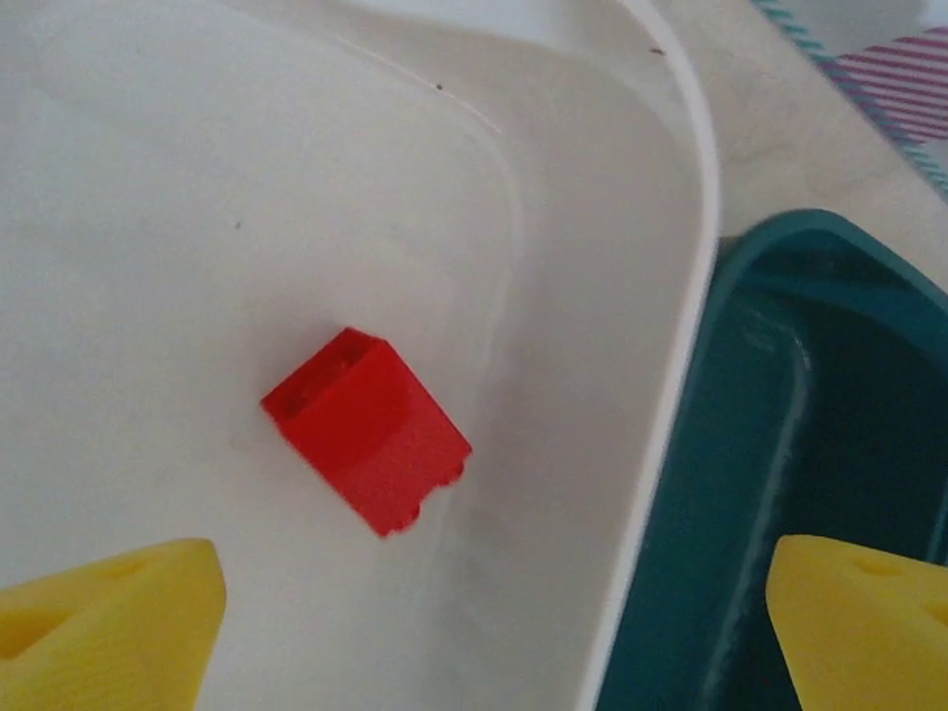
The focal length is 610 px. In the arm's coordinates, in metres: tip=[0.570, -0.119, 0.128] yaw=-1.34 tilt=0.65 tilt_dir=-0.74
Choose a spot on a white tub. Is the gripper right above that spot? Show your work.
White tub: at (445, 158)
Going straight down, the gripper lands at: (353, 465)
Gap right in the picture ≈ 0.039 m
Gap up in the picture ≈ 0.079 m
Picture right, in the arm's axes = (cos(yaw), sin(yaw)) = (cos(-1.34), sin(-1.34)) = (0.229, -0.973)
Picture up, in the arm's axes = (-sin(yaw), cos(yaw)) = (0.973, 0.229)
Move = gap right × picture right + gap up × picture up = 0.039 × (0.229, -0.973) + 0.079 × (0.973, 0.229) = (0.086, -0.020) m
Goal = tip + move = (0.570, -0.119) + (0.086, -0.020) = (0.656, -0.139) m
Distance to move = √(0.086² + (-0.020)²) = 0.088 m
Lined up (within 0.02 m)? 0.088 ≥ 0.02, so no
